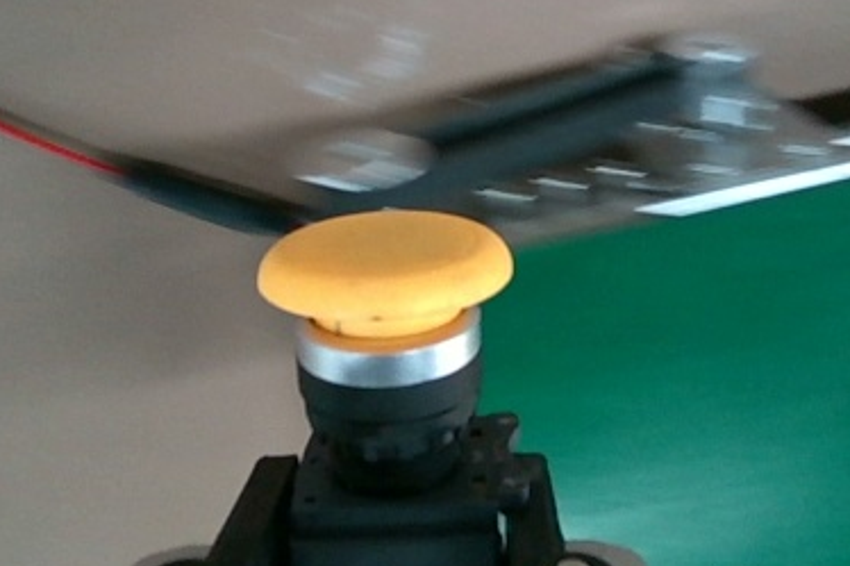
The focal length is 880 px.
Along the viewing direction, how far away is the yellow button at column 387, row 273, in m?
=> Its depth is about 0.134 m.
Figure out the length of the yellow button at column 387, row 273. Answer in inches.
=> 1.5 in.
